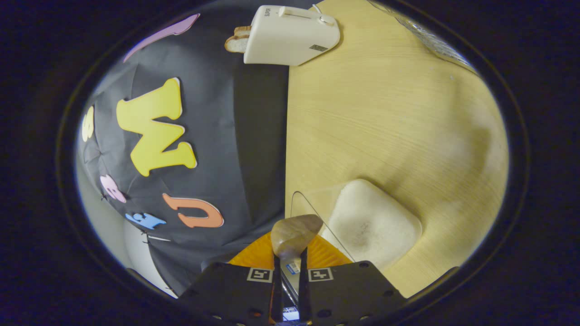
Camera-wise, the spot at <317, 261> or the spot at <324, 90>, which is closer?
spot at <317, 261>
Note to self: check how much farther the spot at <255, 213> is from the camera than the spot at <189, 99>. [cm]
48.4
How far off is the spot at <354, 174> from whoever took this picture (cm)?
27.4
